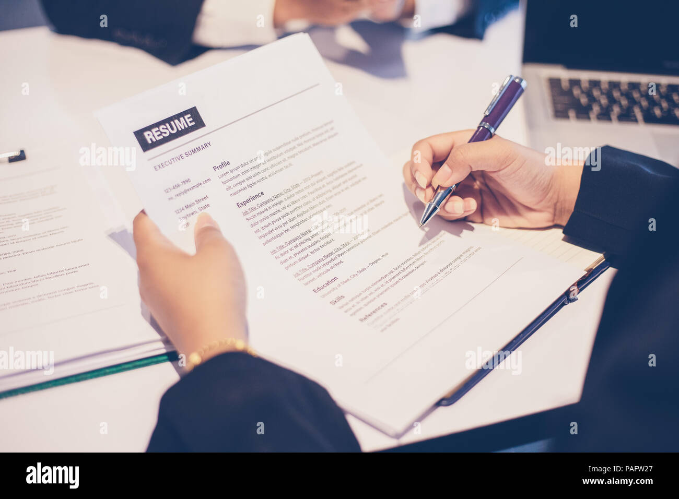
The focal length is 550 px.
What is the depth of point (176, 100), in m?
0.380
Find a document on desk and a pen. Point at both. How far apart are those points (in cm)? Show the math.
Document on desk: pixel (328, 234), depth ≈ 39.0 cm
Pen: pixel (482, 133), depth ≈ 41.9 cm
Difference in the image plane ≈ 14.1 cm
Depth difference = 41.9 - 39.0 = 2.9 cm
Straight-line distance = √(difference in the image plane² + depth difference²) = √(14.1² + 2.9²) = 14.4 cm
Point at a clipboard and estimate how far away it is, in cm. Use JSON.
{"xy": [529, 330], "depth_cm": 36.1}
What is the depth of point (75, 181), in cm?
42.3
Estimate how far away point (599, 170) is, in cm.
42.1
